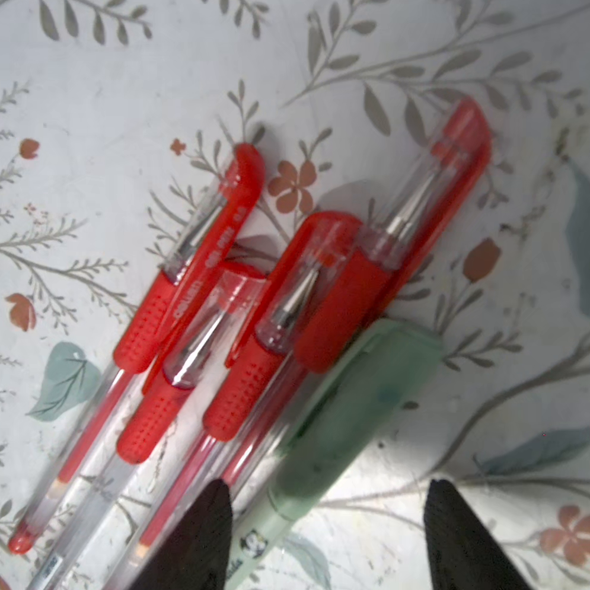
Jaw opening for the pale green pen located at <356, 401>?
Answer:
17mm
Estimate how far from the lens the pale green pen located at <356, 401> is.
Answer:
95mm
